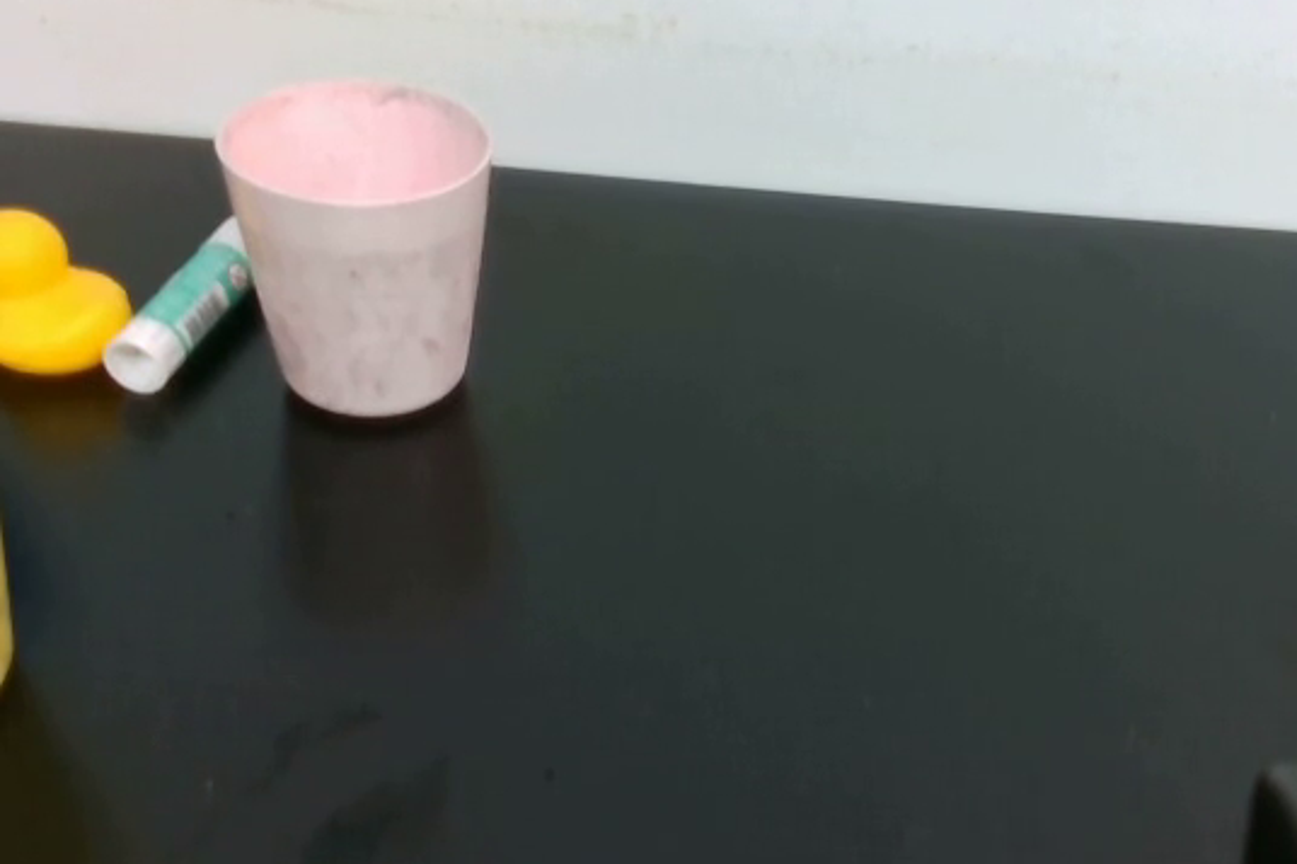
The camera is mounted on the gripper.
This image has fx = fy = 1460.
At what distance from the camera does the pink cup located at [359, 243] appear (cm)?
43.2 cm
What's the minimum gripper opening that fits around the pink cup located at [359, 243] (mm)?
71 mm
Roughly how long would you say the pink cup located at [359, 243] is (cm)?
11.0 cm
